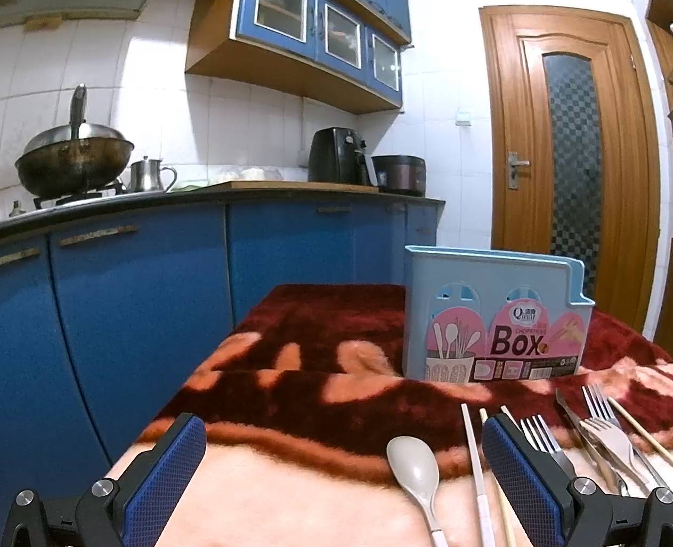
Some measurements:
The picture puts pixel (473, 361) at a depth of 256 mm.
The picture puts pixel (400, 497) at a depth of 140 mm.
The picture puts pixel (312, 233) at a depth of 905 mm.
